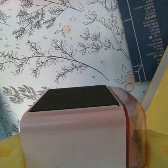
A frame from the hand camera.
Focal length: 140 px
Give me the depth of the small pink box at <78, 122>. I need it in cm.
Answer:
That's 5.7 cm.
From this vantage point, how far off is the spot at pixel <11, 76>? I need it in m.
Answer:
0.175 m or so.
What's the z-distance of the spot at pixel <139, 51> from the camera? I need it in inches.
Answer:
That's 5.6 in.
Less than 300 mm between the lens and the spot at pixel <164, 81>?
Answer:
Yep
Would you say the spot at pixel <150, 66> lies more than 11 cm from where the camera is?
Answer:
Yep
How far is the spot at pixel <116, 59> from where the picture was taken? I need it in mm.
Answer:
The camera is 153 mm from the spot at pixel <116, 59>.
